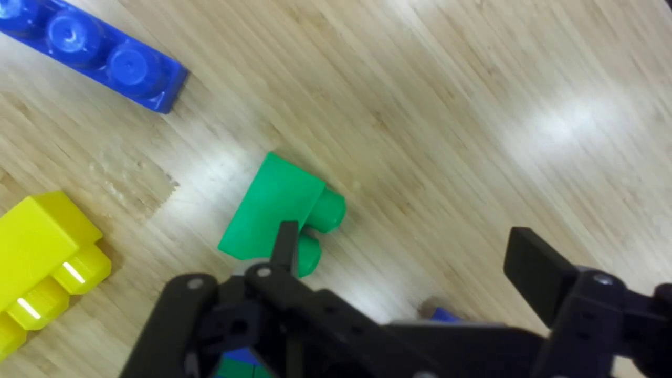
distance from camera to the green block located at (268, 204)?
21.8 centimetres
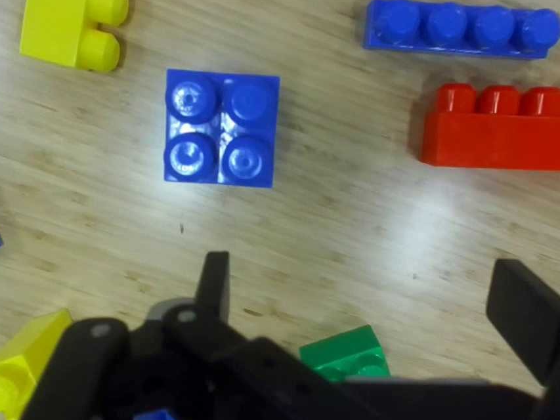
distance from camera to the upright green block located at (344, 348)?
38.2 centimetres
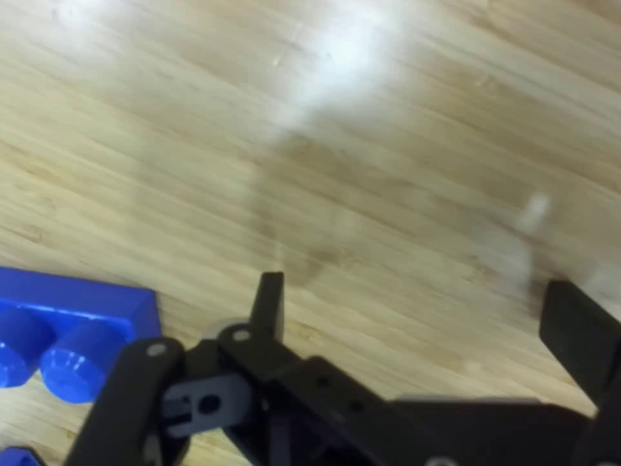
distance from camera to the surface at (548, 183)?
14.0 centimetres
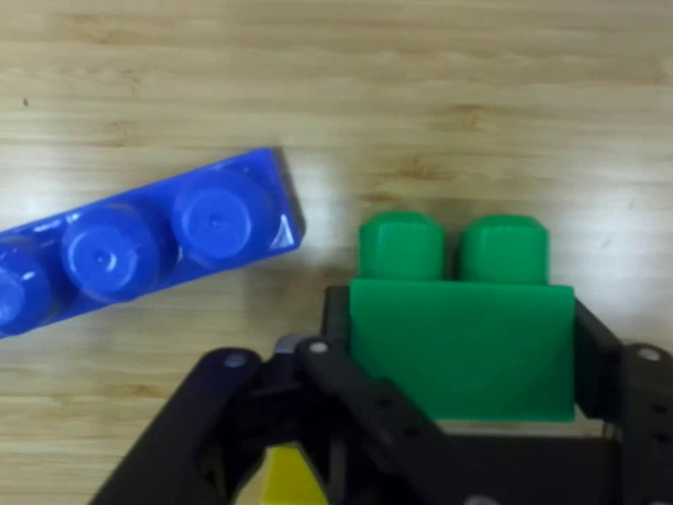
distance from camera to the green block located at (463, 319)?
14.0 centimetres
